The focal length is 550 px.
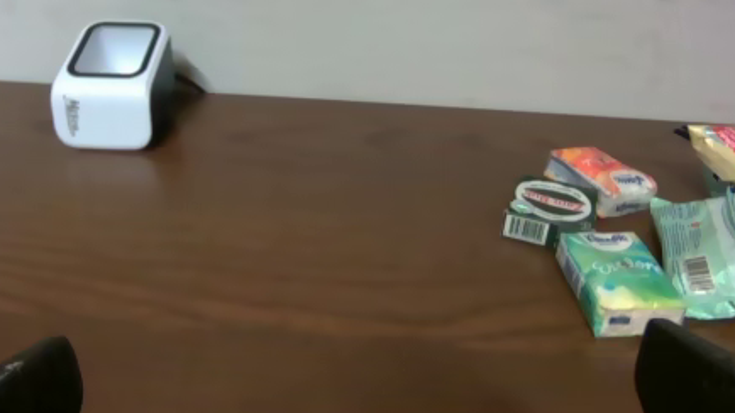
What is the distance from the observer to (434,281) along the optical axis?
14.56 inches

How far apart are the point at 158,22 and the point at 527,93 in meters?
0.407

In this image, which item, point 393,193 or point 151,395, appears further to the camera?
point 393,193

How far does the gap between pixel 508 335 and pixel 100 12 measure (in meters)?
0.524

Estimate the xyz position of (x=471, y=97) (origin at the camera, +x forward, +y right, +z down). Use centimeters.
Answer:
(60.3, 11.4, -12.0)

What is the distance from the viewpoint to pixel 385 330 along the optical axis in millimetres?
331

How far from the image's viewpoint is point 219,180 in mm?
461

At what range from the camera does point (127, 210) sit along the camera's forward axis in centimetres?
41.7

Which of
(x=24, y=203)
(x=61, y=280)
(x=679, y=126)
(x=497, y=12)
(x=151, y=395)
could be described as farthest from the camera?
(x=679, y=126)

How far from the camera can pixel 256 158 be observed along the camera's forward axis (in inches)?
19.48

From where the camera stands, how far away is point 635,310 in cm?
33.0

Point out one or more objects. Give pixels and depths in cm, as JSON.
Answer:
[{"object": "green box", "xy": [622, 283], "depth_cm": 34.1}, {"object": "teal pouch", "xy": [725, 253], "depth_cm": 36.5}, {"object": "scanner", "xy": [114, 83], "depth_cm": 46.2}]

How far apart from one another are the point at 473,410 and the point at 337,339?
0.084 m

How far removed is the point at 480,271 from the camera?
0.381m

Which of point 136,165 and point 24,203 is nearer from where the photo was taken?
point 24,203

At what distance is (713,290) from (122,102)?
463 millimetres

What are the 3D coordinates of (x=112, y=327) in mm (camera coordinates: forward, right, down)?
(321, -151, 71)

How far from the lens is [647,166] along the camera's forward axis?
0.520 meters
